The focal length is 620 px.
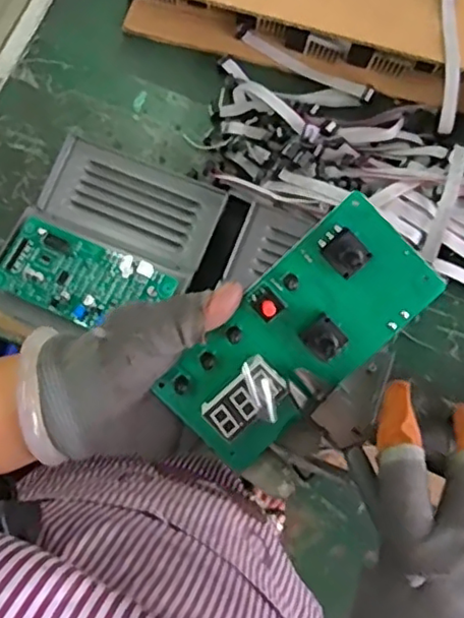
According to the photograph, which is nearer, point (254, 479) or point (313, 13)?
point (254, 479)

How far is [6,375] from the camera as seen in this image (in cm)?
31.2

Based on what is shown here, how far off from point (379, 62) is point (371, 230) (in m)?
0.394

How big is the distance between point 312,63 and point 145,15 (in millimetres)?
184

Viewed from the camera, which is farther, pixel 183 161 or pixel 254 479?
pixel 183 161

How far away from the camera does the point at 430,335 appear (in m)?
0.576

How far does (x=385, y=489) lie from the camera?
10.93 inches

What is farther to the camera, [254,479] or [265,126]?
[265,126]

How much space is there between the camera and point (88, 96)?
613 mm

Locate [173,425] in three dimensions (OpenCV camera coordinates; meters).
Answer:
(-0.030, 0.058, 0.321)

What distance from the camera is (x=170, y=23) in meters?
0.625

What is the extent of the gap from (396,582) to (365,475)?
0.044 meters

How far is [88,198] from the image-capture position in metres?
0.541

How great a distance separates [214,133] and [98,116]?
0.119 metres

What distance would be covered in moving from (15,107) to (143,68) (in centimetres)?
13.5

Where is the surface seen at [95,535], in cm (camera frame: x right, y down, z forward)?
(-8.2, 13.4, 38.5)

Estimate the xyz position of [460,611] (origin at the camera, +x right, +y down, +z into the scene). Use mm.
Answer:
(86, 113, 247)

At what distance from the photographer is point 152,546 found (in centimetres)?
40.0

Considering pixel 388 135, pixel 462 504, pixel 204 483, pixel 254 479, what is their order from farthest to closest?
pixel 388 135
pixel 204 483
pixel 254 479
pixel 462 504

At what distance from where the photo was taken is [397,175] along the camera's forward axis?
558 millimetres

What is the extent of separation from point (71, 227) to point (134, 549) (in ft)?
0.898

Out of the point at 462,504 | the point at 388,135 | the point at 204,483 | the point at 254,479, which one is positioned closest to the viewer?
the point at 462,504

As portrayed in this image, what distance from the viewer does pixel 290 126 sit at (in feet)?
1.917
